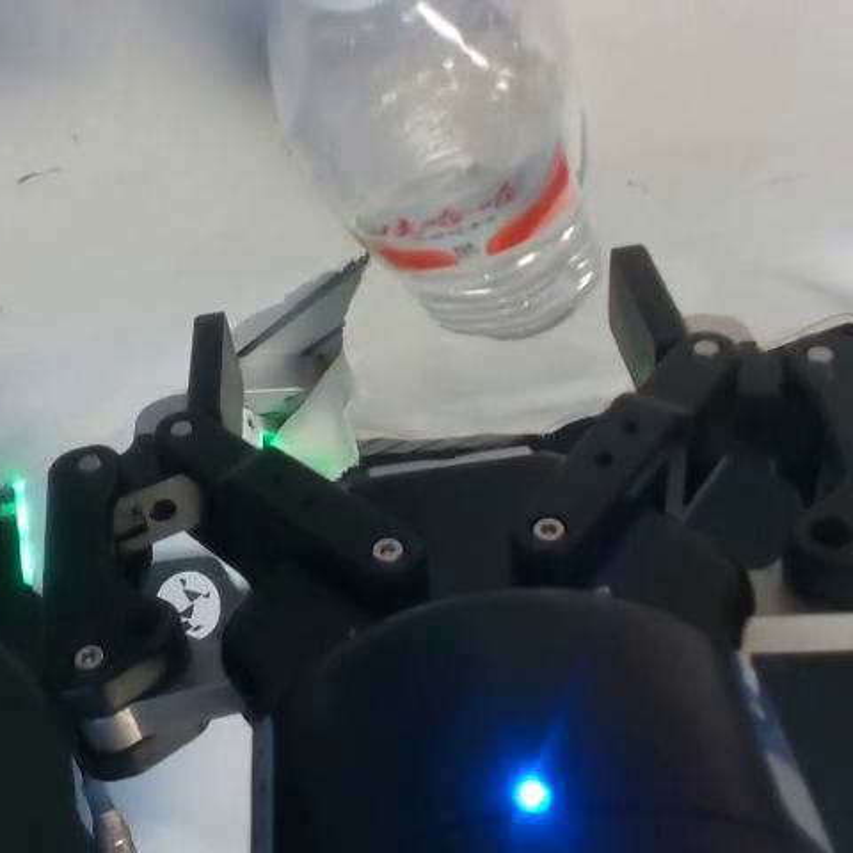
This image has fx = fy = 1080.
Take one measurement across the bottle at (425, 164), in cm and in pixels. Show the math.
Real size ~ 6.3 cm
Edges: (317, 180), (581, 143)
Apparent size = sqrt((581 - 317)**2 + (180 - 143)**2) = 267 px
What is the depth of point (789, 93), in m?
0.359
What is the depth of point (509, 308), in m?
0.332
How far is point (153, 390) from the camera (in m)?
0.545
